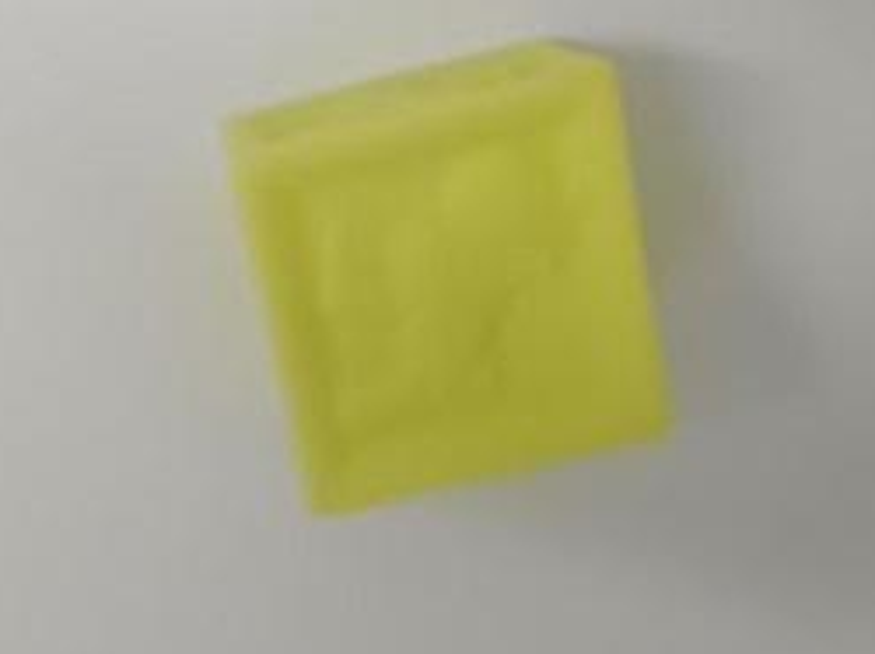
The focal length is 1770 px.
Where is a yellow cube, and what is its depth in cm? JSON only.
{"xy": [446, 239], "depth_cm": 24.9}
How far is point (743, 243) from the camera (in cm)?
29.7
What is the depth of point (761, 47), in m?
0.288
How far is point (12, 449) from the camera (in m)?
0.308
